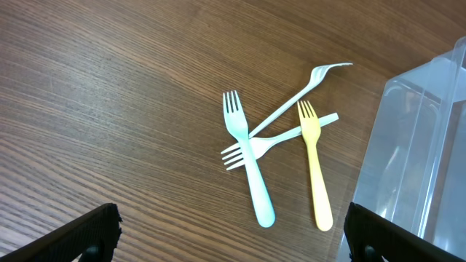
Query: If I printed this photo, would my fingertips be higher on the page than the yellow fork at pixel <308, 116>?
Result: No.
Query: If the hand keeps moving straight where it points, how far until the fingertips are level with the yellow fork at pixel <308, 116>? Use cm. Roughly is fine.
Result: 20 centimetres.
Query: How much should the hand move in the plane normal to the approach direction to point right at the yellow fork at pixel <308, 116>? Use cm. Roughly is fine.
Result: Right: 9 centimetres, down: 4 centimetres.
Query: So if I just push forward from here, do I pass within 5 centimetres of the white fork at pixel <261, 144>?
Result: No.
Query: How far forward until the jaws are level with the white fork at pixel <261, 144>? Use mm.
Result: 168 millimetres.
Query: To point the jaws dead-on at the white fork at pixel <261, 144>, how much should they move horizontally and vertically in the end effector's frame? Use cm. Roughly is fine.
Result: Right: 3 centimetres, down: 6 centimetres.
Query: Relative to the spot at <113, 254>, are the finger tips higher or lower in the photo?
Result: Higher.
